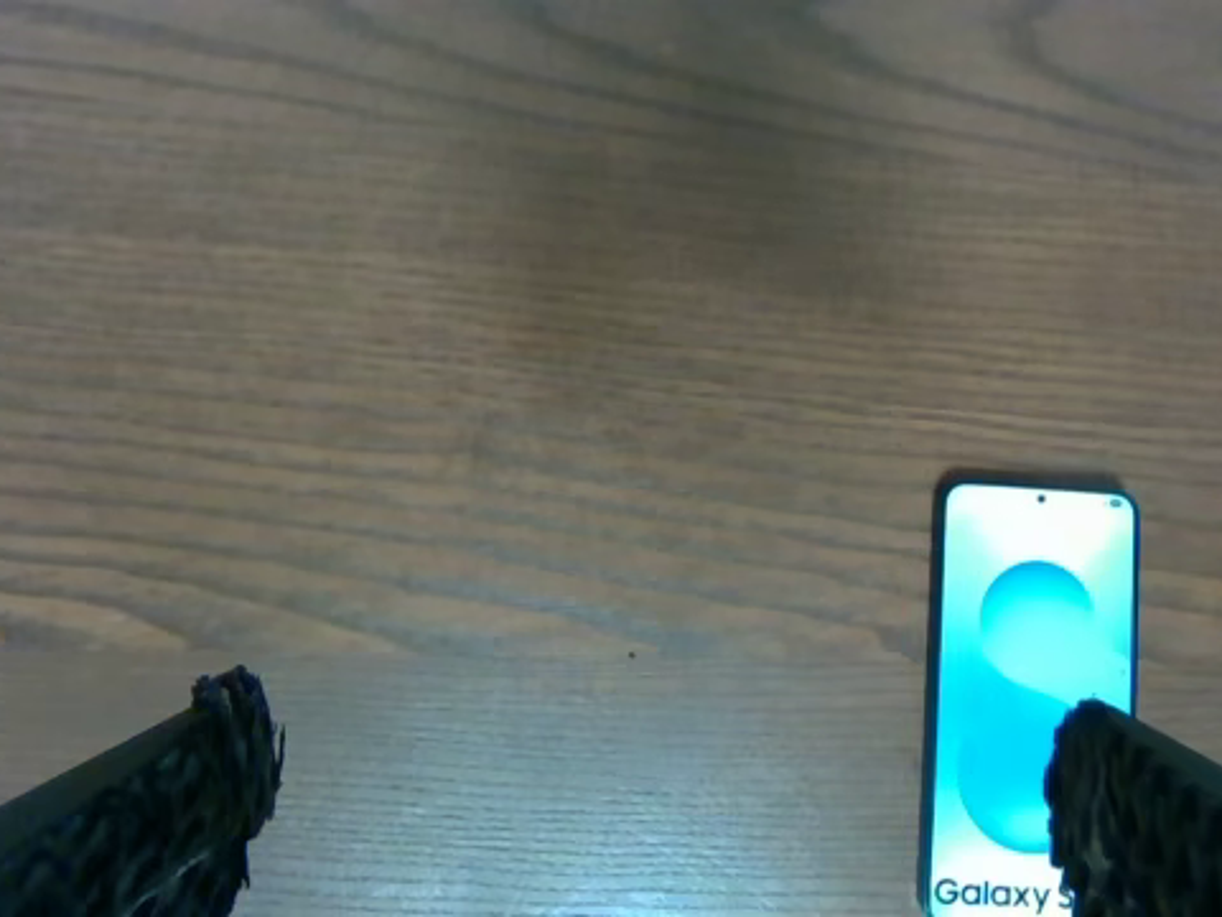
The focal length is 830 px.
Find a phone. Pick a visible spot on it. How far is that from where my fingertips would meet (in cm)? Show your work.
Where the fingertips would meet: pixel (654, 752), depth ≈ 9.5 cm
Phone: pixel (1032, 627), depth ≈ 29.6 cm
Ahead = object depth - fingertip depth = 29.6 - 9.5 = 20.1 cm
Right of the fingertips ≈ 13.3 cm
Down from the fingertips ≈ 2.7 cm
Distance = √(ahead² + right² + down²) = √(20.1² + 13.3² + 2.7²) = 24.3 cm
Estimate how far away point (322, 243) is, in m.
0.295
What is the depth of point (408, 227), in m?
0.298
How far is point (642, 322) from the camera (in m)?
0.302
